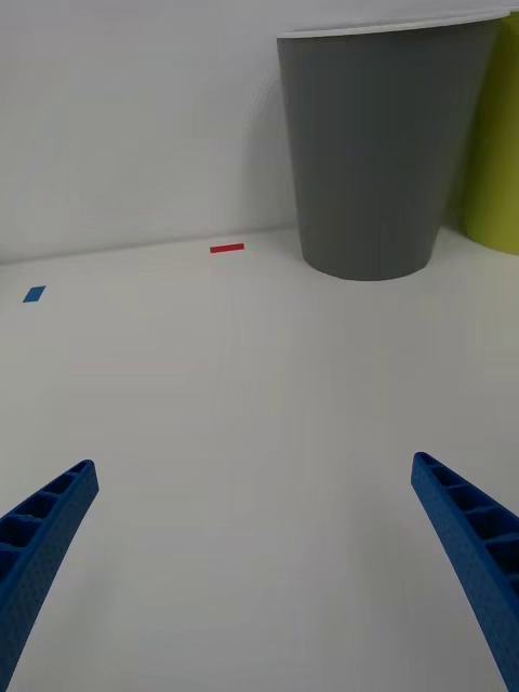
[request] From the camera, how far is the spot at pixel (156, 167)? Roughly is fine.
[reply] About 21 inches from the camera.
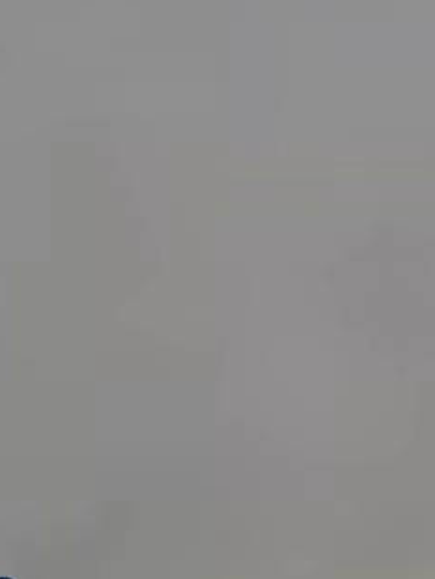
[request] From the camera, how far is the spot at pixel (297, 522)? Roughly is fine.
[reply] About 13 inches from the camera.
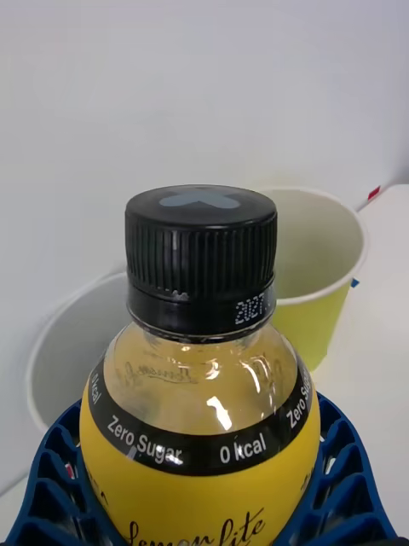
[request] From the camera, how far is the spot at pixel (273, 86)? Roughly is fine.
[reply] About 17 inches from the camera.
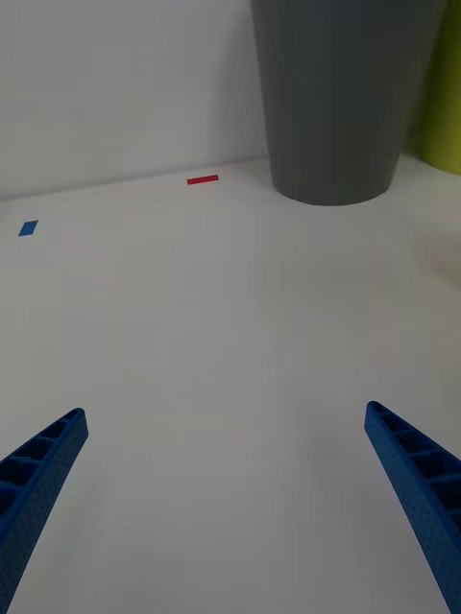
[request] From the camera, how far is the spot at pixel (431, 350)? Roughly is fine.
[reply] About 11 inches from the camera.
